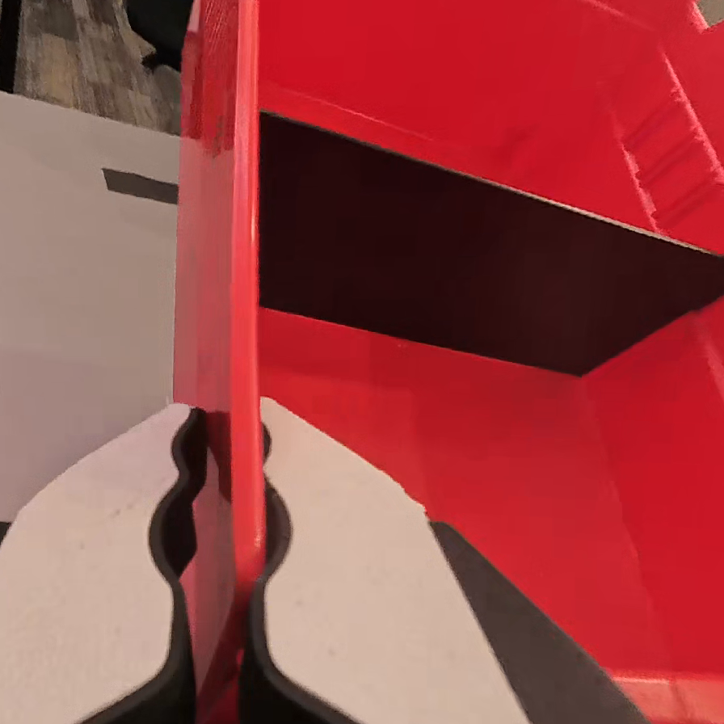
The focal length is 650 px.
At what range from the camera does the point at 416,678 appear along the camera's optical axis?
0.069 metres

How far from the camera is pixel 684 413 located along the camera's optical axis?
0.272 m

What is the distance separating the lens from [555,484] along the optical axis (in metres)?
0.263

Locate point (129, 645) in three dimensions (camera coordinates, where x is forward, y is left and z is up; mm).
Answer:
(66, 26, -32)

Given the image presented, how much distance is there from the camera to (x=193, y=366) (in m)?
0.153

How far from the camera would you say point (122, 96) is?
290.9 cm

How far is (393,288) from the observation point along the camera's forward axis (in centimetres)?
24.3

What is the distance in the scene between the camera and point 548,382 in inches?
11.50

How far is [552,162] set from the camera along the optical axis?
1.184ft

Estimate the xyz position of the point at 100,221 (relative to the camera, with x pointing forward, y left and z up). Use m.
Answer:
(0.547, 0.228, 0.119)

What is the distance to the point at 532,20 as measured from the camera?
321 millimetres

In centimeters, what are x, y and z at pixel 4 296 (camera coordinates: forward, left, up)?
(41.1, 24.3, 4.5)
